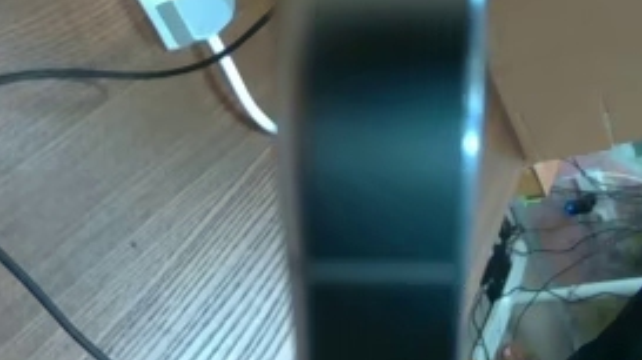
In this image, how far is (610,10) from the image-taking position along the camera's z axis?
29.29 inches

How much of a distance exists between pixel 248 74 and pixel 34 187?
0.186 meters

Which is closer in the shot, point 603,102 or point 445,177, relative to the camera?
point 445,177

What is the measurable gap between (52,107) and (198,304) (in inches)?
5.61

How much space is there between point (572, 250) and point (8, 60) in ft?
7.663

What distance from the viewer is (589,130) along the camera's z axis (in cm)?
84.8

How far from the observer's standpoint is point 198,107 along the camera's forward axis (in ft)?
1.622

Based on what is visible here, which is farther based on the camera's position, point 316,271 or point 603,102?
point 603,102

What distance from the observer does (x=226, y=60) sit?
0.509 m

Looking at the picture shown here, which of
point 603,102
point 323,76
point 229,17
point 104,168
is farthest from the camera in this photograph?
point 603,102

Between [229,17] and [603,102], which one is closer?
[229,17]

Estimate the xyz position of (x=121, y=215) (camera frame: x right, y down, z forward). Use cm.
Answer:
(-10.9, 1.9, 43.4)

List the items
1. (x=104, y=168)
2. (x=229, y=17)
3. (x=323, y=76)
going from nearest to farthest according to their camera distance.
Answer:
(x=323, y=76) → (x=104, y=168) → (x=229, y=17)

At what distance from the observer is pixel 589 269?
2.442 m

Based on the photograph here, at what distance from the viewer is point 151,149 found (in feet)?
1.501

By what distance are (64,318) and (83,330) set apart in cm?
1.4

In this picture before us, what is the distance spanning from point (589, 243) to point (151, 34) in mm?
2233

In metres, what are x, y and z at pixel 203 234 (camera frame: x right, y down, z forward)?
(-0.071, 0.033, 0.479)

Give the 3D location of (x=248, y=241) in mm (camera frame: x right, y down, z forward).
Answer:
(-47, 40, 511)

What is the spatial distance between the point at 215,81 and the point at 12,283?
0.190 metres

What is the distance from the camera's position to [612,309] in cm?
230.1

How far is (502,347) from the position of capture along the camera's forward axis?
248.9 centimetres

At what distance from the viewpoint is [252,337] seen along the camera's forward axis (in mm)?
499
